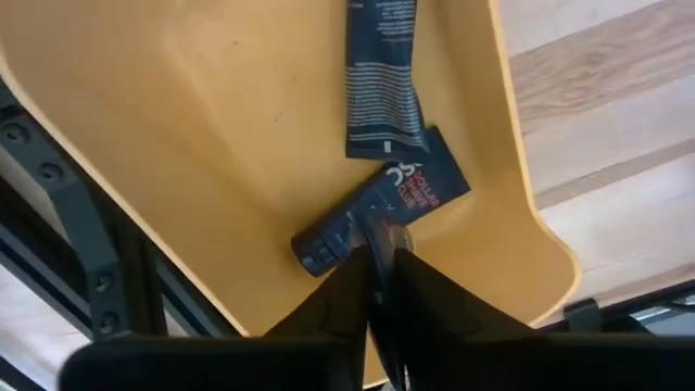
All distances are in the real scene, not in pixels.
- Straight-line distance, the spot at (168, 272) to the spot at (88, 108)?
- 0.131 m
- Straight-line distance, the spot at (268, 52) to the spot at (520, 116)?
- 0.145 m
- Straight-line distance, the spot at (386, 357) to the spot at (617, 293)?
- 0.314 m
